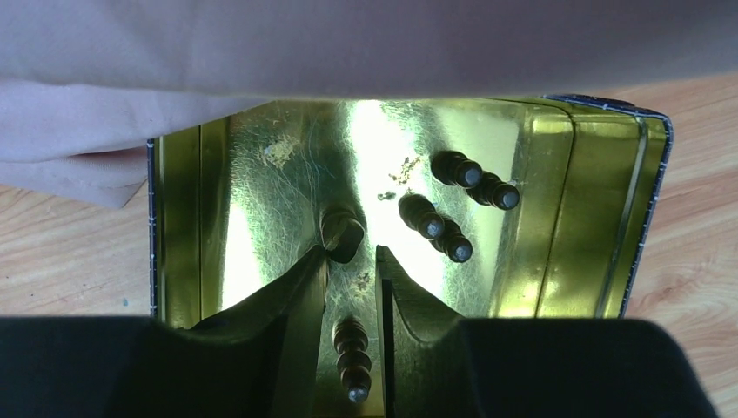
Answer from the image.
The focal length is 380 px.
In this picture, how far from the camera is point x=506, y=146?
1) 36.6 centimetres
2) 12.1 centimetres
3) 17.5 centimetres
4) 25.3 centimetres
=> 3)
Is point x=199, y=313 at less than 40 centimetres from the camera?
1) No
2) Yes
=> 2)
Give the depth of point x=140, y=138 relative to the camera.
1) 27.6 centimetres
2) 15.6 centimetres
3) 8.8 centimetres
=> 3)
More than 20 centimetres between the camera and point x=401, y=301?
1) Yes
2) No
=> 2)
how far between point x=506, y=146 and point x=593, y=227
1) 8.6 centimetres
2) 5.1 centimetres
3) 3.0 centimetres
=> 2)
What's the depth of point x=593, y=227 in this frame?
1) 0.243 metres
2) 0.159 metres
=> 2)
